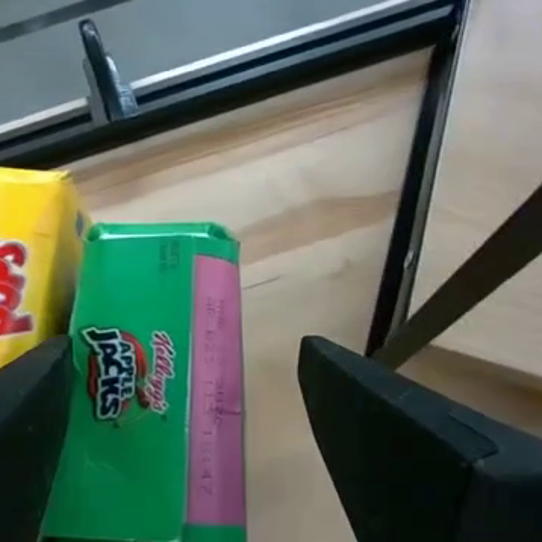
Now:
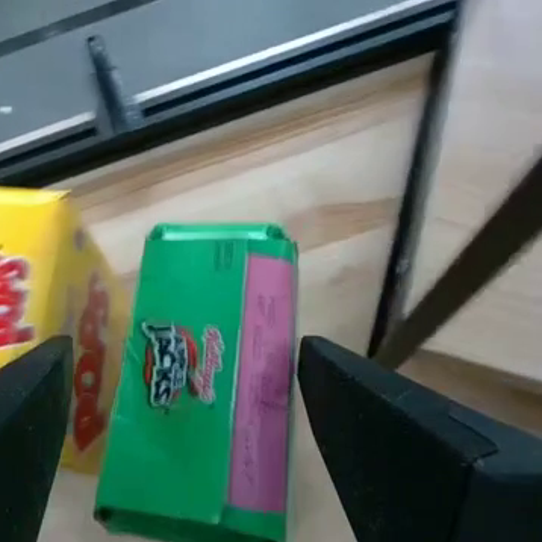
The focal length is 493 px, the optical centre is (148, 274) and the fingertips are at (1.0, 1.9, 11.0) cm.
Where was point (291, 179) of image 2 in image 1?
[289, 171]
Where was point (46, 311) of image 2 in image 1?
[45, 298]
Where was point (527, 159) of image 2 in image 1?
out of view
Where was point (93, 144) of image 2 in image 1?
[86, 131]
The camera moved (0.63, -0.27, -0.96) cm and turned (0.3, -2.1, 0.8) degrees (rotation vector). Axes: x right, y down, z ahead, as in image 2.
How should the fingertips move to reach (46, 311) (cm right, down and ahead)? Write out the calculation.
In image 1: (45, 298)
Lens distortion: small
Corrected for the turn = (45, 298) rotated by (-0.3, 2.1, -0.8) degrees = (64, 302)
Parallax in x = 64 - 46 = 18 px
Pixels from centre = 64 - 148 = -84 px
Depth = (focal length * move right - pixels from centre * move ahead) / parallax = (493 * 0.63 - (-84) * (-0.96)) / 18 = (310.59 - 80.64) / 18 = 229.95 / 18 = 12.8 cm
Right of the camera = (x - centre x) * depth / focal length = (46 - 148) * 12.8 / 493 = -2.6 cm
Down from the camera = (y - centre y) * depth / focal length = (311 - 274) * 12.8 / 493 = 1.0 cm
From the fingertips = (right, down, depth) - fingertips = (-2.6, 1.0, 12.8) - (1.0, 1.9, 11.0) = (-3.6, -0.9, 1.8) cm
Would closing now pinch that exact spot? no
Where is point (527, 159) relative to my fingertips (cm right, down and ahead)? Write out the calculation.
In image 1: out of view, so can't triangulate
Depth by eye ≈ 20.3 cm
Right of the camera ≈ 15.9 cm
Down from the camera ≈ -4.8 cm
From the fingertips = (right, down, depth) - fingertips = (15.9, -4.8, 20.3) - (1.0, 1.9, 11.0) = (14.9, -6.7, 9.3) cm
Would closing now pinch that exact spot? no
